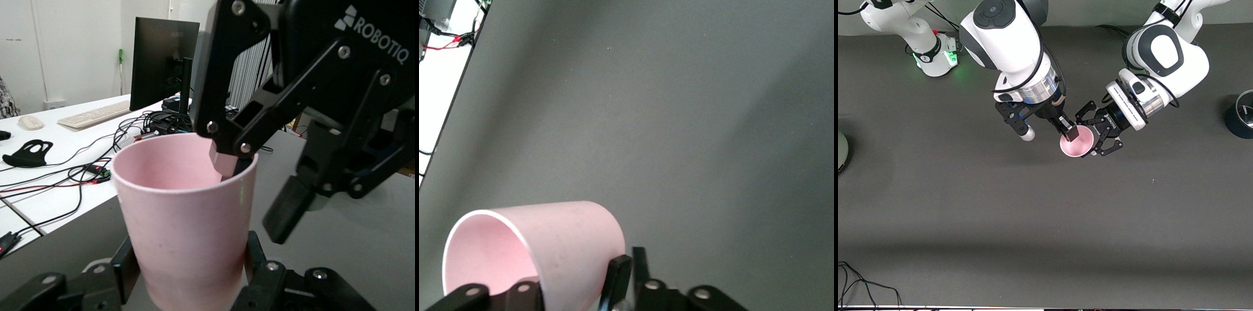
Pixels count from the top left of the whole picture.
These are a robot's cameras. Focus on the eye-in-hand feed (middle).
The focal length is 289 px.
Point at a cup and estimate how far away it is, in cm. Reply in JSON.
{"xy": [569, 236], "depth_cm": 13.4}
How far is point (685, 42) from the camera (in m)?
0.47
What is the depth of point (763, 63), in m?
0.44
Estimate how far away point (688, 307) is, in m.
0.11
